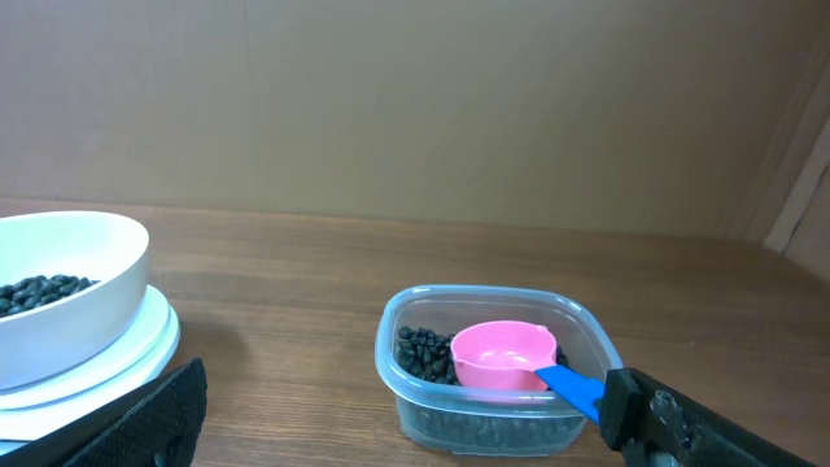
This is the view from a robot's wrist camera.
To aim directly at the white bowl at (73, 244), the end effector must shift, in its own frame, down.
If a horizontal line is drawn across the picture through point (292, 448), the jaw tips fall above it.
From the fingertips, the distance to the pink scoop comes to 9.6 inches.
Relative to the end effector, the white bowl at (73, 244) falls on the left.
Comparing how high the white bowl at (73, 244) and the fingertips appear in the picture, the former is higher.
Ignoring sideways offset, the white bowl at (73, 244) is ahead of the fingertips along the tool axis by 9.8 inches.
